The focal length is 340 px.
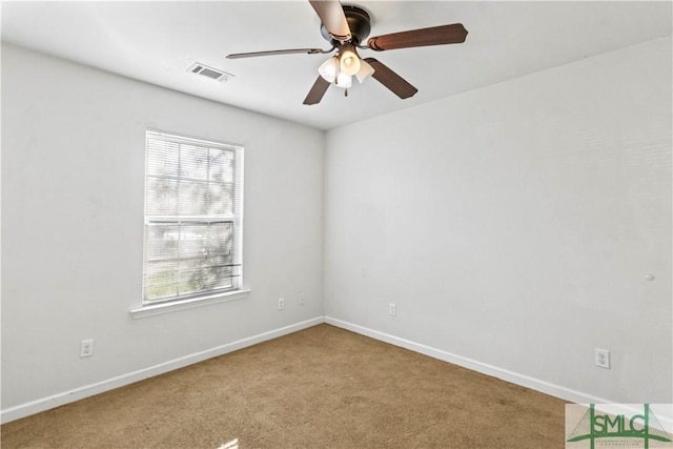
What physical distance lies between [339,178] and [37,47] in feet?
9.36

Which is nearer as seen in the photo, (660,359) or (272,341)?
(660,359)

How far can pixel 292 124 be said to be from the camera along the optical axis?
397cm

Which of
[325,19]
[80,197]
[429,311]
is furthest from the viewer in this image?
[429,311]

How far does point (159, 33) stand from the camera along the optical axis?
2.07m

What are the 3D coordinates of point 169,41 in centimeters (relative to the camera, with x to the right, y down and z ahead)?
(-107, -118, 216)

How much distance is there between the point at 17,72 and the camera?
88.0 inches

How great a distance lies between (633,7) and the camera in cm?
183

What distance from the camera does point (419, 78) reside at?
2730mm

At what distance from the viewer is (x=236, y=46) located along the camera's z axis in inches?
87.4

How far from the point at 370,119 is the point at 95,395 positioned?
354 centimetres

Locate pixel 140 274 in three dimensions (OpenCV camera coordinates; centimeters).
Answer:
(-164, 42, 280)

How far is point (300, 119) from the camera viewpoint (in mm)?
3830

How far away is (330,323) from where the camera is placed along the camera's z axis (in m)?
4.23

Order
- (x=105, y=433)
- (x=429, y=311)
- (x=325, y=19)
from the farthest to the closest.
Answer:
(x=429, y=311) > (x=105, y=433) > (x=325, y=19)

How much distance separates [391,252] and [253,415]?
2.02 meters

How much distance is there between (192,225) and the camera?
3180 millimetres

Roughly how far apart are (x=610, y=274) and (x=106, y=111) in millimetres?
3890

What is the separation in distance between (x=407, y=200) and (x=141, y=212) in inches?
96.7

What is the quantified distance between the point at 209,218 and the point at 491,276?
266 centimetres

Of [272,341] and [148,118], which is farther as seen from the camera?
[272,341]

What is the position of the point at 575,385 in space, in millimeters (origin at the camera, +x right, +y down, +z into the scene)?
(1745, 1173, 2449)

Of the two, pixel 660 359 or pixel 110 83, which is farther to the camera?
pixel 110 83
